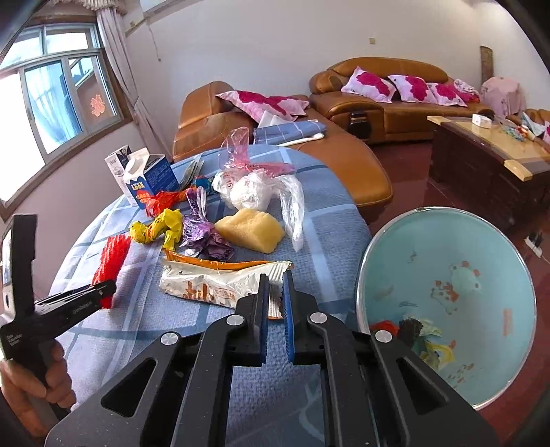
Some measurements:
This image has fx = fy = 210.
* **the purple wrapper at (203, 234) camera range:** 0.190 m
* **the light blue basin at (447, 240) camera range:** 0.208 m
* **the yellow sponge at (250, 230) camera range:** 0.191 m
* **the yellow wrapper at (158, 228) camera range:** 0.251 m
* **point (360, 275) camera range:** 0.166 m
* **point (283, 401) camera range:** 0.099 m
